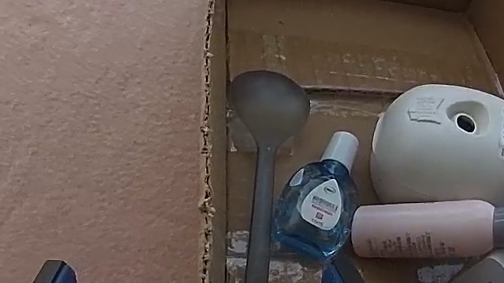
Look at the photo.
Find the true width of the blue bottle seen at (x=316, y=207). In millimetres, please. In reality, the blue bottle seen at (x=316, y=207) is 28 millimeters wide.
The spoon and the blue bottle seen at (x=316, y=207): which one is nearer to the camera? Comparing the spoon with the blue bottle seen at (x=316, y=207), the nearer to the camera is the blue bottle.
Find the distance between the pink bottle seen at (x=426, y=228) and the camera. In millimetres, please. The camera is separated from the pink bottle seen at (x=426, y=228) by 156 millimeters.
